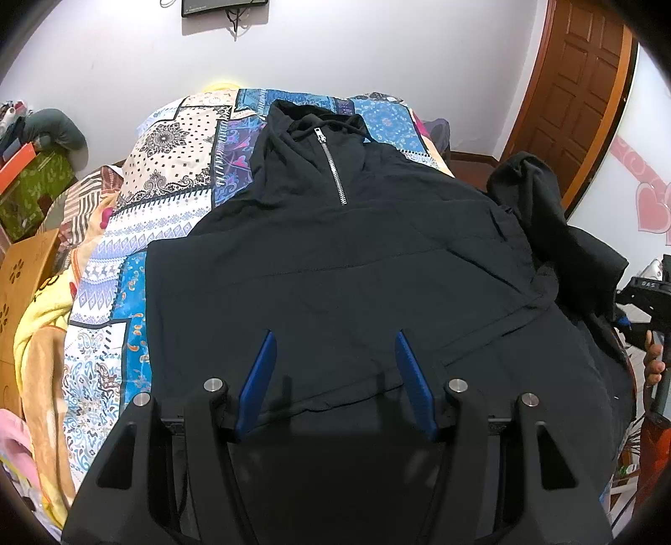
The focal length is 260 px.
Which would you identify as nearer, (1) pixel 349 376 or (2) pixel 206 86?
(1) pixel 349 376

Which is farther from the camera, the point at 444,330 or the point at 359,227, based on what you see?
the point at 359,227

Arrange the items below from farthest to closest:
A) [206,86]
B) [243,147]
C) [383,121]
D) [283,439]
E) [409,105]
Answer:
[409,105] → [206,86] → [383,121] → [243,147] → [283,439]

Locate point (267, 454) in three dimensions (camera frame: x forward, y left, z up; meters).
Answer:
(0.143, 0.048, -0.129)

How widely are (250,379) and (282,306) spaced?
141 millimetres

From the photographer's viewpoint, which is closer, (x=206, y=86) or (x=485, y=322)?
(x=485, y=322)

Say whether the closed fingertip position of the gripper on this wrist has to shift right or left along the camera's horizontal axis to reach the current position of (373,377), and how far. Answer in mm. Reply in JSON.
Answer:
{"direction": "right", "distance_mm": 27}

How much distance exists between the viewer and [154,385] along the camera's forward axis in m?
0.18

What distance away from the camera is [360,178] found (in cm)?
28.5

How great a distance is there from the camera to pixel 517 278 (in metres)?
0.21

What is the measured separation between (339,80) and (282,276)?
1327 mm

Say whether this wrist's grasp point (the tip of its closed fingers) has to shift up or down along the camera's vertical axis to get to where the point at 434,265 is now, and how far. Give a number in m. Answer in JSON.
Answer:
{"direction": "up", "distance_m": 0.040}

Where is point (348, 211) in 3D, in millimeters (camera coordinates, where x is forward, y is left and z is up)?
(269, -13, 64)

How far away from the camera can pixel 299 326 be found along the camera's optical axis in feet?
0.68

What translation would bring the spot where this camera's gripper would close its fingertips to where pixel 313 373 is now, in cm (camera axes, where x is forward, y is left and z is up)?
(5.1, 1.7, -4.1)

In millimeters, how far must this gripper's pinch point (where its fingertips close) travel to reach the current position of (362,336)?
72

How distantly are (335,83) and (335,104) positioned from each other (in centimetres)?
81.3

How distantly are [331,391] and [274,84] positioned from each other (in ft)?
4.46

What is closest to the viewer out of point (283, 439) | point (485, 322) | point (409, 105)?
point (283, 439)

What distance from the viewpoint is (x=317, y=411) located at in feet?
0.54

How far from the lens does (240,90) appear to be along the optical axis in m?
0.52

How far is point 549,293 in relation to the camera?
196 mm

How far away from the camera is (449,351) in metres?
0.17

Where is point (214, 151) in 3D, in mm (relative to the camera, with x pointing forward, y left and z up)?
(382, 215, 210)

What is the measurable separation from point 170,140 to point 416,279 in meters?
0.48

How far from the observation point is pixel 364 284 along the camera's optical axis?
22.6cm

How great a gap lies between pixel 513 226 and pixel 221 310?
0.33 metres
